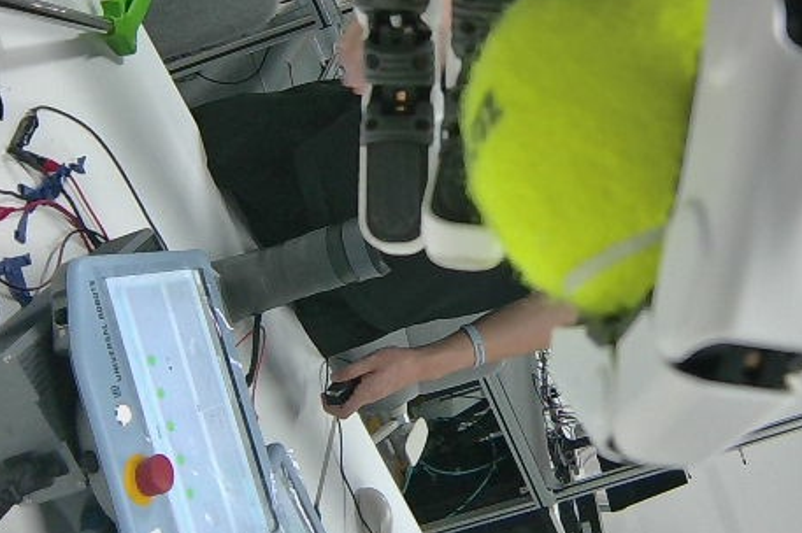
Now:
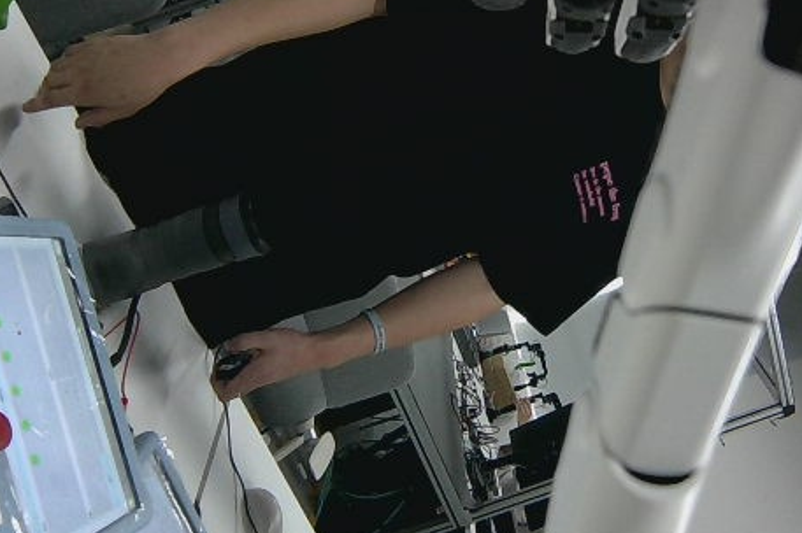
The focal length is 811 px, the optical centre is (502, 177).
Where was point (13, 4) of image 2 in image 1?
[140, 28]
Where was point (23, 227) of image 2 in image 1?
[168, 261]
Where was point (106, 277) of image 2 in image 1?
[234, 296]
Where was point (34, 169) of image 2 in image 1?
[164, 189]
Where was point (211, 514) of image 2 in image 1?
[328, 514]
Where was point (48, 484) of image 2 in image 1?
[202, 516]
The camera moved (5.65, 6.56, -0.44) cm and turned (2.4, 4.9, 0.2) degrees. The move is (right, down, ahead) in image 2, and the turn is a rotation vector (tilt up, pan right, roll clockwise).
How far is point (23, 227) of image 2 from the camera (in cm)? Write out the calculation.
In image 1: (168, 261)
Lens distortion: small
Corrected for the turn = (168, 261) rotated by (-2.4, -4.9, -0.2) degrees = (82, 301)
Parallax in y = 301 - 227 = 74 px
Pixels from centre = 301 - 177 = 124 px
Depth = (focal length · move down - pixels from centre · move ahead) / parallax = (811 · 6.56 - 124 · (-0.44)) / 74 = (5320.16 - (-54.56)) / 74 = 5374.72 / 74 = 72.6 cm
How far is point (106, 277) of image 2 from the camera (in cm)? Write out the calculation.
In image 1: (234, 296)
Lens distortion: small
Corrected for the turn = (234, 296) rotated by (-2.4, -4.9, -0.2) degrees = (153, 337)
Parallax in y = 337 - 277 = 60 px
Pixels from centre = 337 - 177 = 160 px
Depth = (focal length · move down - pixels from centre · move ahead) / parallax = (811 · 6.56 - 160 · (-0.44)) / 60 = (5320.16 - (-70.4)) / 60 = 5390.56 / 60 = 89.8 cm
